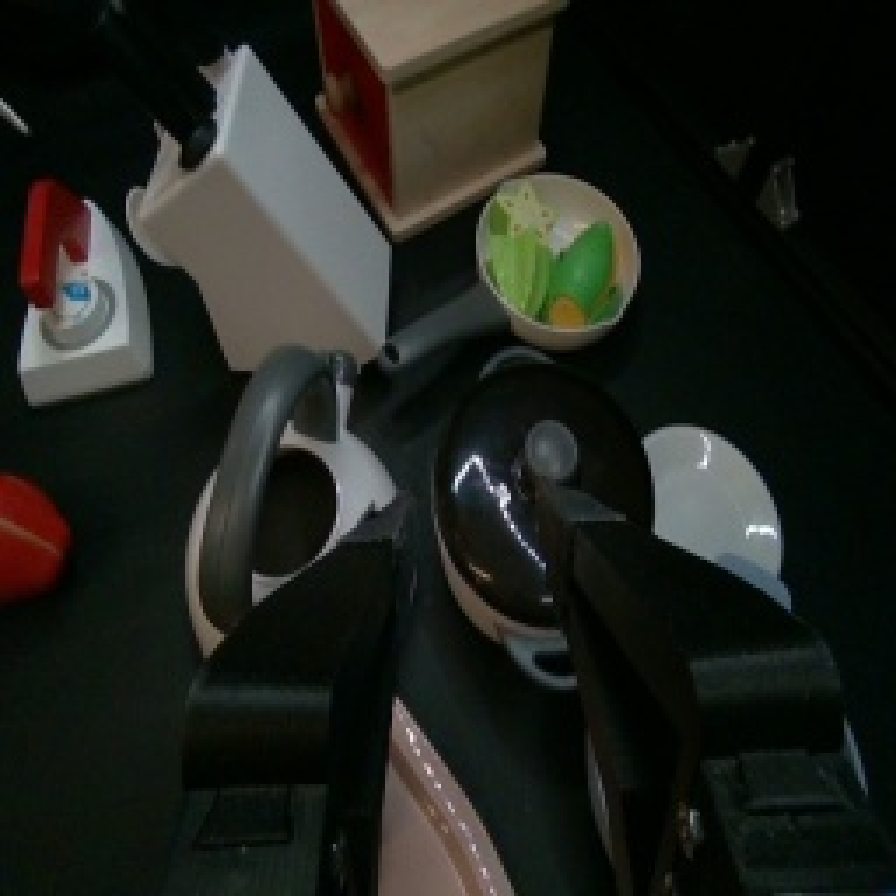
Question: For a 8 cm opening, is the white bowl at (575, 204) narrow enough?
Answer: No.

